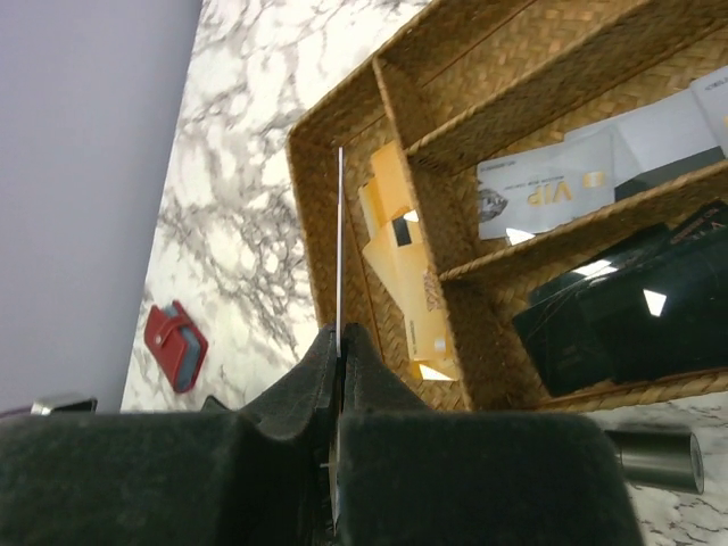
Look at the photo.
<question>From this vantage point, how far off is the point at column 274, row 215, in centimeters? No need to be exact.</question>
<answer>Its depth is about 47cm.</answer>
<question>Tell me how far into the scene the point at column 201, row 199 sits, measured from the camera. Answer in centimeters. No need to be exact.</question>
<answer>57cm.</answer>
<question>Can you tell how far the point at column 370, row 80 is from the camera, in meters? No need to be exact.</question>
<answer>It's roughly 0.32m from the lens.</answer>
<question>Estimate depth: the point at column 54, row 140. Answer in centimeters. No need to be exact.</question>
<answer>Looks like 58cm.</answer>
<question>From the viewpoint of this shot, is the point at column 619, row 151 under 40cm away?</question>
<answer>Yes</answer>
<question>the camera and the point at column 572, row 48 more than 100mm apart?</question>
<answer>Yes</answer>
